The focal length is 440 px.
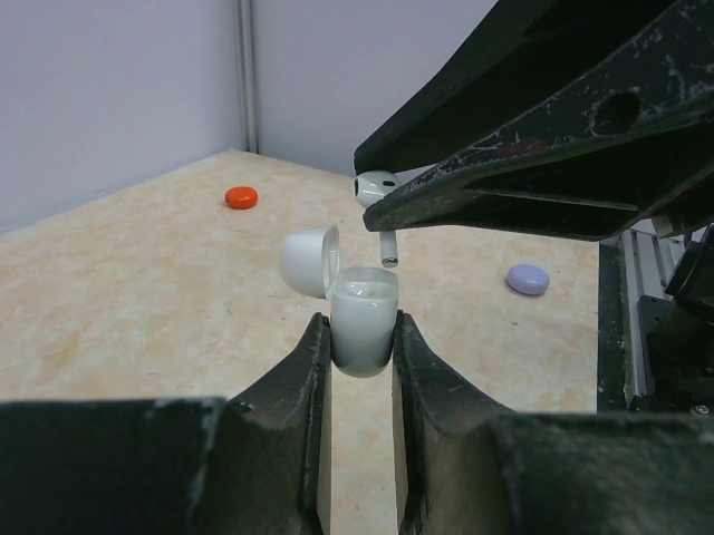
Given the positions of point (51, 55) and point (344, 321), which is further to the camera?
point (51, 55)

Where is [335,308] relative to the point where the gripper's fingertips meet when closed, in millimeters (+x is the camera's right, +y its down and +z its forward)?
(-9, -7, -22)

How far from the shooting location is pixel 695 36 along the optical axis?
7.1cm

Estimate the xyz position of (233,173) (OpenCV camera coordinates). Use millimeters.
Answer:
(-230, -170, 777)

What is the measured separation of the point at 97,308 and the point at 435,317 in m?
0.353

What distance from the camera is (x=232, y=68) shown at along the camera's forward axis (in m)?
0.837

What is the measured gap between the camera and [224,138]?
876 mm

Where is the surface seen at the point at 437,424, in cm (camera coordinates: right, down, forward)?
(1.0, 2.2, 6.1)

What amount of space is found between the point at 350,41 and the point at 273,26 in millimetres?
161

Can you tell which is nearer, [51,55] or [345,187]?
[51,55]

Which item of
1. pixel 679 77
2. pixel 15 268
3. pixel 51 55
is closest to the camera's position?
pixel 679 77

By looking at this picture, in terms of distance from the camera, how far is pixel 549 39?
0.100 metres

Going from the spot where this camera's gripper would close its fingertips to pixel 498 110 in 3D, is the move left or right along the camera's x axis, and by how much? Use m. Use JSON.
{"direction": "right", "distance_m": 0.037}

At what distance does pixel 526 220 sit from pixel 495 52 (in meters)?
0.053

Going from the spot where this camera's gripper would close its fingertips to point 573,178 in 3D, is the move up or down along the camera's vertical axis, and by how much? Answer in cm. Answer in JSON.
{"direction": "up", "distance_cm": 4.3}

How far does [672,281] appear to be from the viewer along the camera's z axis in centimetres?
39.6

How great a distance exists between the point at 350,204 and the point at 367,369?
58.6 centimetres

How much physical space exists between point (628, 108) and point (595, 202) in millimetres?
38

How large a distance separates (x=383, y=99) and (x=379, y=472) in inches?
25.09

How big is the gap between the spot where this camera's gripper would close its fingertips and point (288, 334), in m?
0.297

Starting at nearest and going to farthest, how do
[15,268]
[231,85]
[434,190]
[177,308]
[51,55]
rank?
1. [434,190]
2. [177,308]
3. [15,268]
4. [51,55]
5. [231,85]

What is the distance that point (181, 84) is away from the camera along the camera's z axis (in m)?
0.743

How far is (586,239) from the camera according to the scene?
0.449 feet

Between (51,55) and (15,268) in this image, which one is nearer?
(15,268)

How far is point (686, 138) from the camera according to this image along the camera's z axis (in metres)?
0.094

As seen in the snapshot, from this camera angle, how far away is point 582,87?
0.088 meters

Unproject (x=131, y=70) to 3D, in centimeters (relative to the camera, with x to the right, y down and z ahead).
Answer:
(-35.1, -29.9, 65.3)
